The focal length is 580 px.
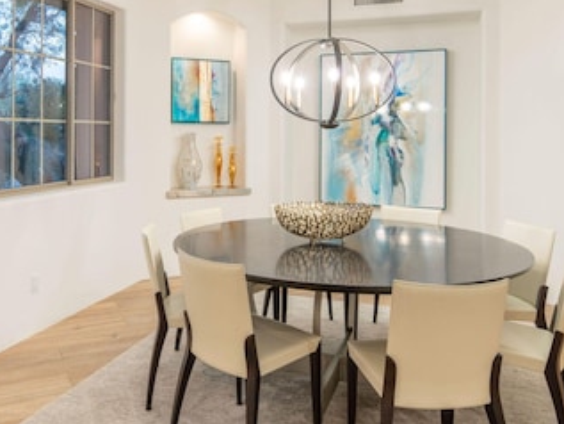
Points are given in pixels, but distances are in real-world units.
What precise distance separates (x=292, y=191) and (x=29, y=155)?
2.73 metres

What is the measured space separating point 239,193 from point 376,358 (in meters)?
3.18

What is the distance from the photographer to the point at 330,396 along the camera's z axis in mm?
2791

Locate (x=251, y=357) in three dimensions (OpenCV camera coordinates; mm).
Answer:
(-118, 525, 2184)

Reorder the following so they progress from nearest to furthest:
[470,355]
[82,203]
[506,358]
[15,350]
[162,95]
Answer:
[470,355] < [506,358] < [15,350] < [82,203] < [162,95]

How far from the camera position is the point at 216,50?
5.41 meters

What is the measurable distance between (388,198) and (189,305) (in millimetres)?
3383

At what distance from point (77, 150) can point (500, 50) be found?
135 inches

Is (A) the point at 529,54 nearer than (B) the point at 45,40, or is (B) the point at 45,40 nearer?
(B) the point at 45,40

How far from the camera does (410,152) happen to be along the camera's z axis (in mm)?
5372

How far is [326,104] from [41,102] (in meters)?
2.82

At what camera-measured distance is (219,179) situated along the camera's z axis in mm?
5422

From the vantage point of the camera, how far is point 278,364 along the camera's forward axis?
7.64 ft

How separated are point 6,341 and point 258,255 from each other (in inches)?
68.8

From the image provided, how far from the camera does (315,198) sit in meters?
5.66

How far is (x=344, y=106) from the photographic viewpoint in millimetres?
5413

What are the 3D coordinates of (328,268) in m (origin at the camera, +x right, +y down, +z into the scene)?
(0.18, 0.22, 2.40)

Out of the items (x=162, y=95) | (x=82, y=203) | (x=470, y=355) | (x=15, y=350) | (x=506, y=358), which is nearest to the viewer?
(x=470, y=355)

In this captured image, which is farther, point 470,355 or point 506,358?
point 506,358

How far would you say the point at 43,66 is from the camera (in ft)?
12.0

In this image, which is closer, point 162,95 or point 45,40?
point 45,40

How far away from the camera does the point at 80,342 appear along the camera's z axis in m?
3.47

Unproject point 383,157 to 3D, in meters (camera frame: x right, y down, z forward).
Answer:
(0.90, -0.51, 5.41)
